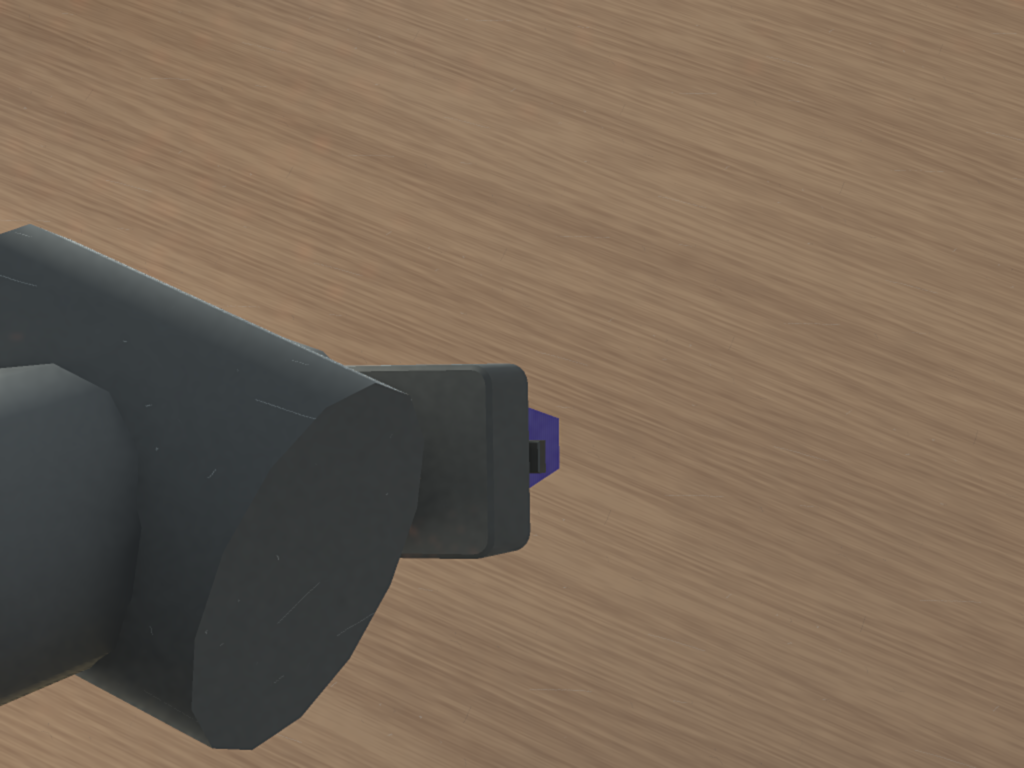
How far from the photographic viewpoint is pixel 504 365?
31.69 inches

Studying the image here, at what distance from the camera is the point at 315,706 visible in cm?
211.1

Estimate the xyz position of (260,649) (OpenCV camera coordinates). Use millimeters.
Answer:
(-62, 65, 662)

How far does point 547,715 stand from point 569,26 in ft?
2.796

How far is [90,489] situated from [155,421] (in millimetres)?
27

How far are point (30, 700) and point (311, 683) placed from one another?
1.468m

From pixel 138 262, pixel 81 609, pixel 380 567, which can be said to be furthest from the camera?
pixel 138 262

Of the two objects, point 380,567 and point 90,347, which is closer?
point 90,347

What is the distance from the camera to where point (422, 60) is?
8.711 ft

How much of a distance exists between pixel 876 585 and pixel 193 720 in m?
1.589

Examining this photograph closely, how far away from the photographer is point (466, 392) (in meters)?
0.786

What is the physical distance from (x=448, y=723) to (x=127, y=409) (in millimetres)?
1480

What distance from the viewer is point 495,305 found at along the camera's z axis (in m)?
2.418

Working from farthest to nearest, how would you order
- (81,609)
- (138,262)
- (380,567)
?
(138,262)
(380,567)
(81,609)

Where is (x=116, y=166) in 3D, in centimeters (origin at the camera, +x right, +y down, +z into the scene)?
(-37.6, -20.7, 255.1)

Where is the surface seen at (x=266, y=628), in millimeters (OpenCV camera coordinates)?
(-60, 60, 660)

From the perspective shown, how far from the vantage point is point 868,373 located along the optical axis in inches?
92.73

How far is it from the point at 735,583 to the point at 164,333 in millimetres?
1568

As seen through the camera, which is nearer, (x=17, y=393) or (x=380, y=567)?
(x=17, y=393)

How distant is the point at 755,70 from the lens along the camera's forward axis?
8.662 feet

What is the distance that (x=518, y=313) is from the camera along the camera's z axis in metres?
2.410

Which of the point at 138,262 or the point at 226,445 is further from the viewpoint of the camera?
the point at 138,262

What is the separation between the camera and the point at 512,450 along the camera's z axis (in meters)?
0.800
